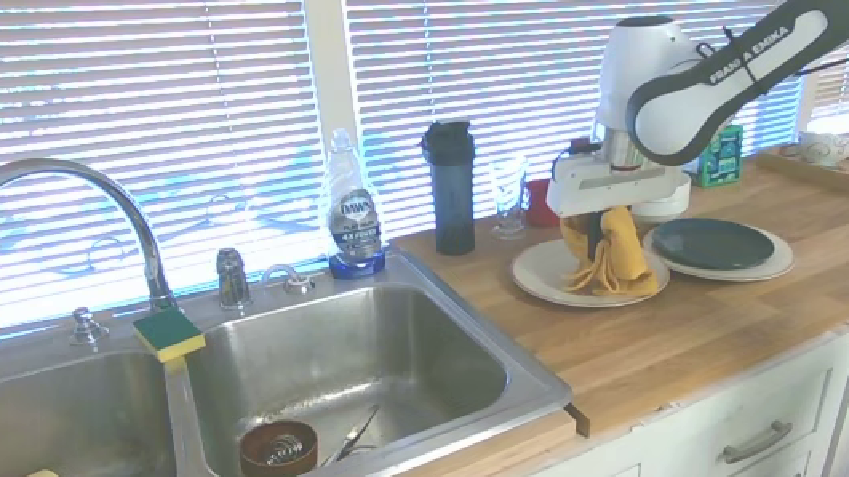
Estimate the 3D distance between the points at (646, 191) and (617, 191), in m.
0.050
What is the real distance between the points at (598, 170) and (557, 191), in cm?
6.2
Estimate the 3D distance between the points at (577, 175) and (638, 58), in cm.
16.4
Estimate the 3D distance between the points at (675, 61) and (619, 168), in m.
0.154
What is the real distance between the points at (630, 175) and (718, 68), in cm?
25.4
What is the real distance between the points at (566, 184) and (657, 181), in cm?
15.1
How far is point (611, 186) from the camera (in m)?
0.872
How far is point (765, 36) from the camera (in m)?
0.607
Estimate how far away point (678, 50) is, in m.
0.746
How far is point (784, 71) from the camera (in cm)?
61.2
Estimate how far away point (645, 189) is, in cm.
90.0
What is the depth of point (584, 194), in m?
0.861
